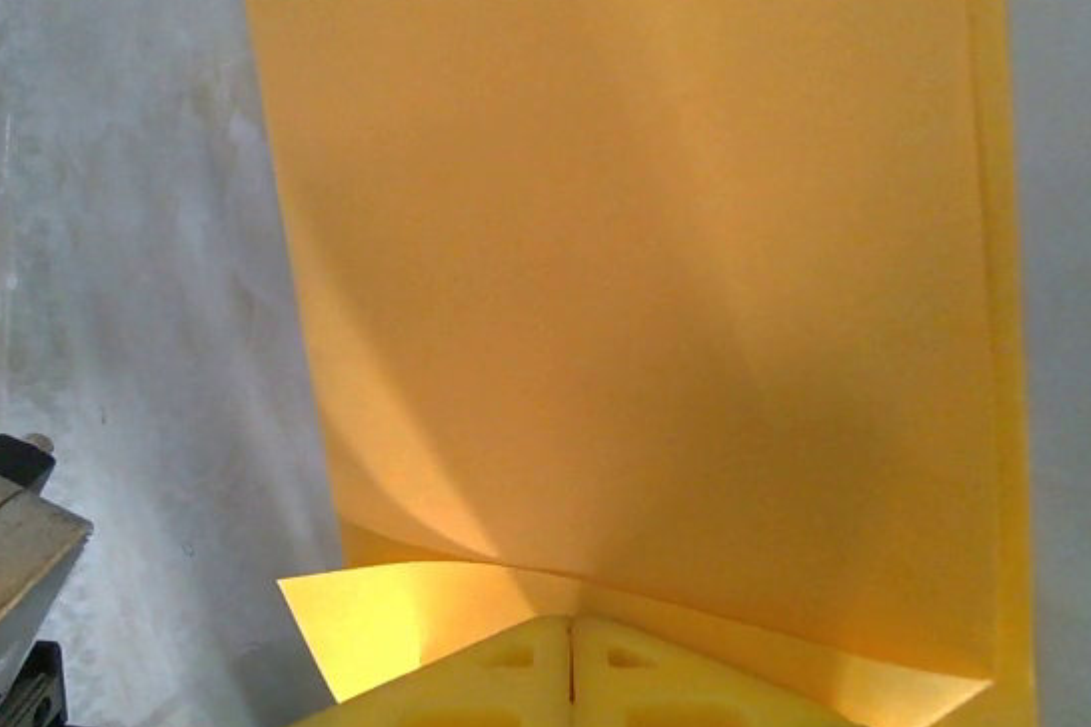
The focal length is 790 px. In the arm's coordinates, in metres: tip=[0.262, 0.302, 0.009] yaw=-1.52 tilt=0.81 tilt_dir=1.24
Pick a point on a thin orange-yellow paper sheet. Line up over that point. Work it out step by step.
Thin orange-yellow paper sheet: pixel (642, 148)
Where the gripper would land: (583, 652)
Offset right in the picture ≈ 0.009 m
Offset up in the picture ≈ 0.059 m
Picture right, in the arm's axes = (cos(yaw), sin(yaw)) = (cos(-1.52), sin(-1.52)) = (0.051, -0.999)
Picture up, in the arm's axes = (-sin(yaw), cos(yaw)) = (0.999, 0.051)
Move = offset right · picture right + offset up · picture up = 0.009 · (0.051, -0.999) + 0.059 · (0.999, 0.051) = (0.059, -0.006) m
Goal = tip + move = (0.262, 0.302) + (0.059, -0.006) = (0.321, 0.296) m
Distance to move = √(0.059² + (-0.006)²) = 0.059 m
Already lined up (within 0.02 m)? 0.059 ≥ 0.02, so no
